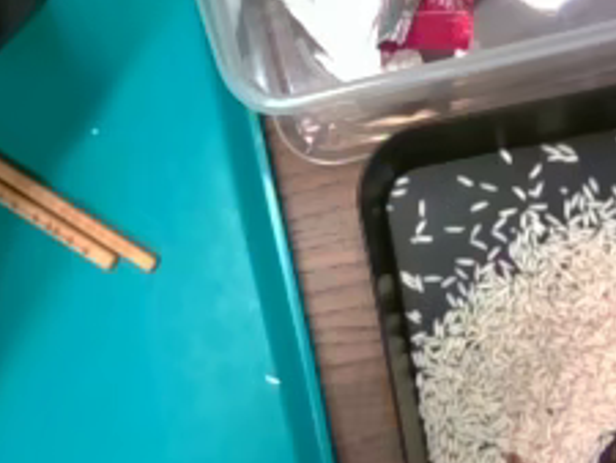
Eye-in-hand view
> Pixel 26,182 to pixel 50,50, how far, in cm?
roughly 5.8cm
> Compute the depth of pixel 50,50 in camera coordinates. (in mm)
374mm from the camera.
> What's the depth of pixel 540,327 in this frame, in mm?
349mm or so.
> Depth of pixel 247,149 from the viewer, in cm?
Estimated at 36.3cm.
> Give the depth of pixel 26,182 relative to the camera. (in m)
Depth: 0.366m.
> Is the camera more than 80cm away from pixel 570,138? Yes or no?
no
